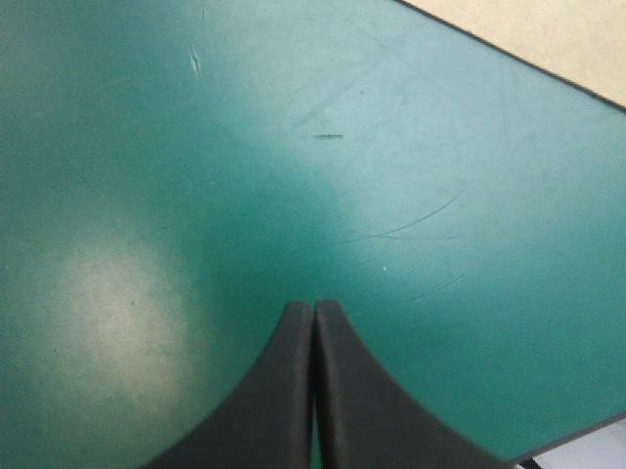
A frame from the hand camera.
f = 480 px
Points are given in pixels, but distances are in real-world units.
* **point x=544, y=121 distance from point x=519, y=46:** 25 mm
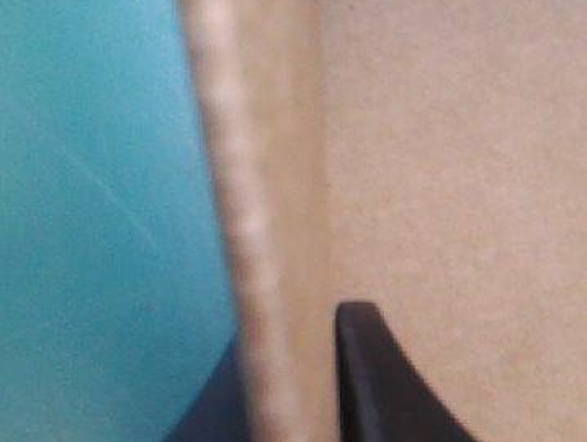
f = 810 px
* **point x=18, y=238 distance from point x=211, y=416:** 228 mm
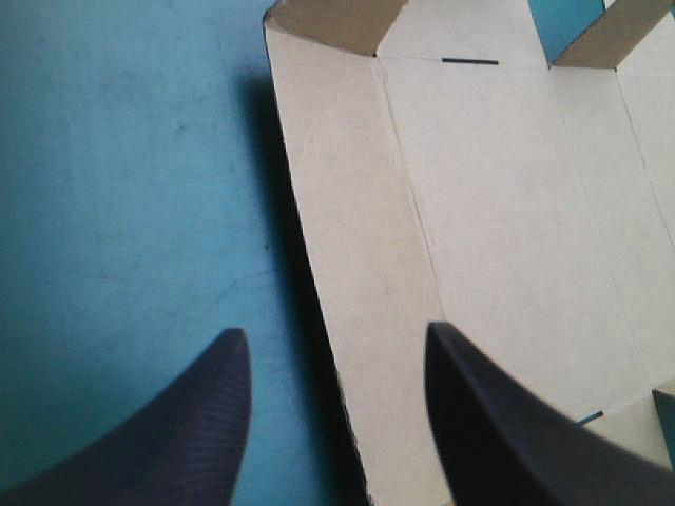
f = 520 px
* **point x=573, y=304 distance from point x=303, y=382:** 230 mm
